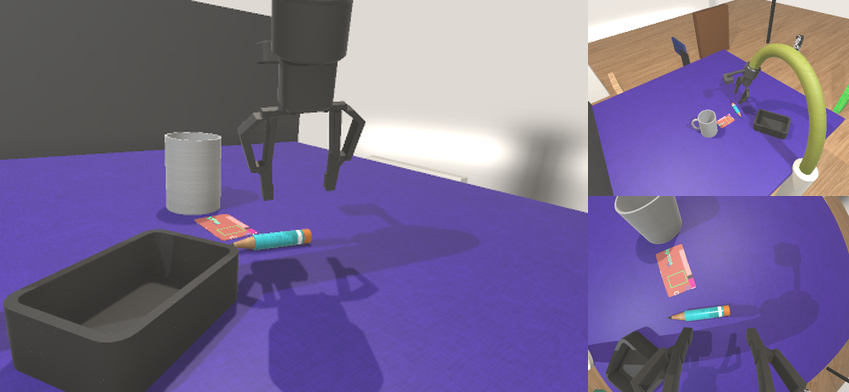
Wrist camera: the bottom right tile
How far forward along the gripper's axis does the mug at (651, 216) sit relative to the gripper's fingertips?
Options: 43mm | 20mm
20mm
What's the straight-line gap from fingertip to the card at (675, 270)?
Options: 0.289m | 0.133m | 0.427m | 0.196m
0.133m
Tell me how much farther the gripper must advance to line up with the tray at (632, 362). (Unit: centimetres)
1.0cm.
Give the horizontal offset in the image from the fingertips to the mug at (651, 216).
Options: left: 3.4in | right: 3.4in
left: 3.4in
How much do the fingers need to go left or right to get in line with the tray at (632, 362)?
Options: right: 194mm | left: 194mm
left: 194mm
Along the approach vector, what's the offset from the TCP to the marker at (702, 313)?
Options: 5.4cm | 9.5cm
5.4cm
